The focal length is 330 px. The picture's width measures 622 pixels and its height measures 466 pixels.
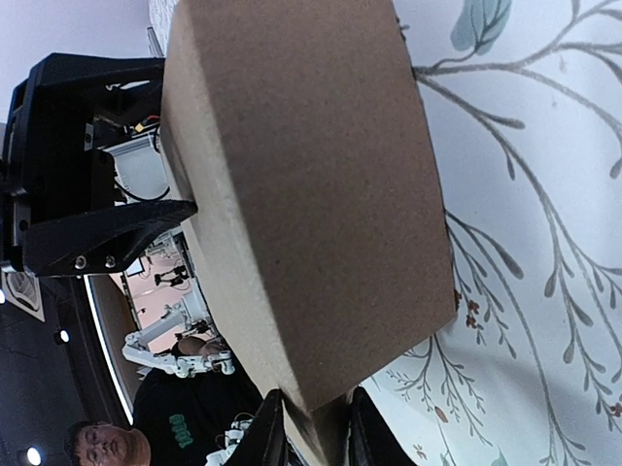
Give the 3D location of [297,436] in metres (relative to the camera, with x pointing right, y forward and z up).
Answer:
(-0.005, 0.096, -0.068)

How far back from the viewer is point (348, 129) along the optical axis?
6.6cm

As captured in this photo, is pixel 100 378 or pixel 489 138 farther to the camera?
pixel 100 378

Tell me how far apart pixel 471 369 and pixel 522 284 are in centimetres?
3.8

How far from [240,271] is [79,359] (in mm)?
4215

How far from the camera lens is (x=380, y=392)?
0.496ft

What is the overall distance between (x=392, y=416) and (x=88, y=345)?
14.043 ft

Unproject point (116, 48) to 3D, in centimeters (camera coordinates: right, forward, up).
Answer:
(-39.8, 52.0, 37.2)

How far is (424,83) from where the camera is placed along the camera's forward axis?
0.072 m

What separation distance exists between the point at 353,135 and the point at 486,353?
7.0cm

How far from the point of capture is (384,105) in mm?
69

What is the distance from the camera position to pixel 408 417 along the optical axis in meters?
0.134

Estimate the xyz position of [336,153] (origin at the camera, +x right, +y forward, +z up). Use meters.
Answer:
(0.005, 0.066, 0.016)

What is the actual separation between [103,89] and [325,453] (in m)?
0.186

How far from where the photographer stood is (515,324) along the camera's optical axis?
7.0cm

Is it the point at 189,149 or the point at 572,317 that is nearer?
the point at 572,317

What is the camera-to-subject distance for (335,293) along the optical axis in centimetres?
7.0

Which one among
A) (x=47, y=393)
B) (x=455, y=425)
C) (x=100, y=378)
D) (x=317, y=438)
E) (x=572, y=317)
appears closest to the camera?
(x=572, y=317)

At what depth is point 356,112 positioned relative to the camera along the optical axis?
6.7cm

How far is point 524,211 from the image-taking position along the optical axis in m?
0.060

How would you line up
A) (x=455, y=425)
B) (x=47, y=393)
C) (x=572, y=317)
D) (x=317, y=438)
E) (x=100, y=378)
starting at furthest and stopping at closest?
(x=100, y=378) → (x=47, y=393) → (x=455, y=425) → (x=317, y=438) → (x=572, y=317)

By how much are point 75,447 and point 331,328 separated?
118.7 cm
